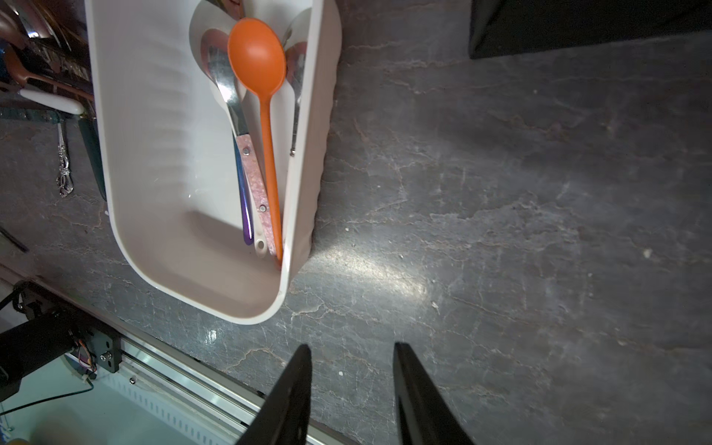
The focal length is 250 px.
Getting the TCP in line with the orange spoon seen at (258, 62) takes 6.9 centimeters to the left and 10.2 centimeters up.
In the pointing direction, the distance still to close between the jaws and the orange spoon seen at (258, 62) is 14.6 centimeters.
